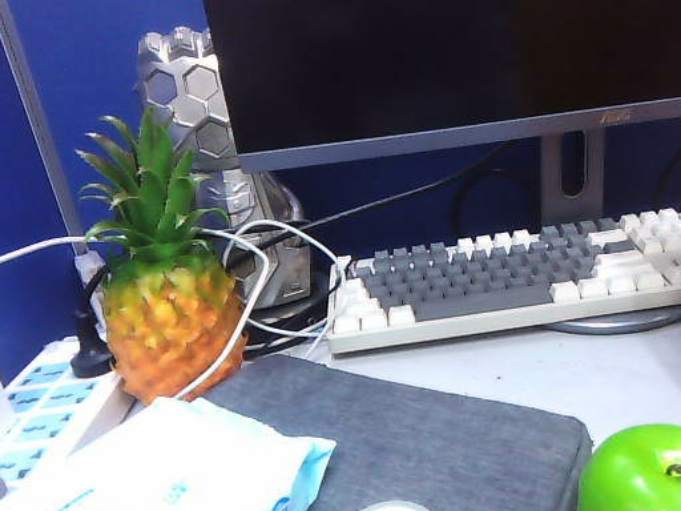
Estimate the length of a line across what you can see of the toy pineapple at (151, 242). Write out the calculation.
Real size ≈ 19.3 cm
Opposite edges: (117, 118), (190, 381)
Size in pixels = √((190 - 117)² + (381 - 118)²) = 273 px
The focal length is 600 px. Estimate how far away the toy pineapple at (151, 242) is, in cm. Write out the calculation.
Distance = focal length · real size / size in pixels = 600 · 19.3 / 273 = 42.4 cm
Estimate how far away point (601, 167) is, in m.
0.611
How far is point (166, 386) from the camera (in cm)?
44.4
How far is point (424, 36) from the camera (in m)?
0.461
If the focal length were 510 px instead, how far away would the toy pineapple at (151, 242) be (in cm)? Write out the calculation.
Distance = focal length · real size / size in pixels = 510 · 19.3 / 273 = 36.1 cm
